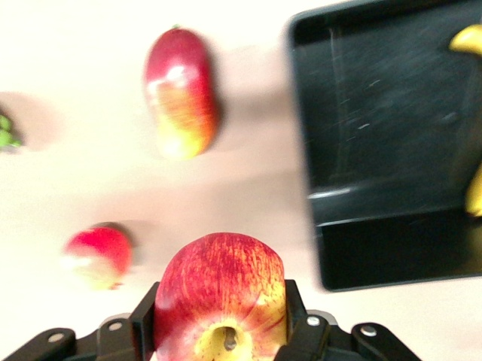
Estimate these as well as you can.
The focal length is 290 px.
> one word, left or right: which side of the smaller red-and-yellow fruit @ <97, 256> is the red apple @ <219, 278> on in the picture?
right
> Is the red apple @ <219, 278> closer to the camera than the long red-and-yellow mango-like fruit @ <181, 94>? Answer closer if so, farther if not.
closer
> In image coordinates, is the long red-and-yellow mango-like fruit @ <181, 94> located right or left of the smaller red-and-yellow fruit @ <97, 256>?
right
> which way does the smaller red-and-yellow fruit @ <97, 256> move in the image to get to the long red-and-yellow mango-like fruit @ <181, 94>, up or down?
up
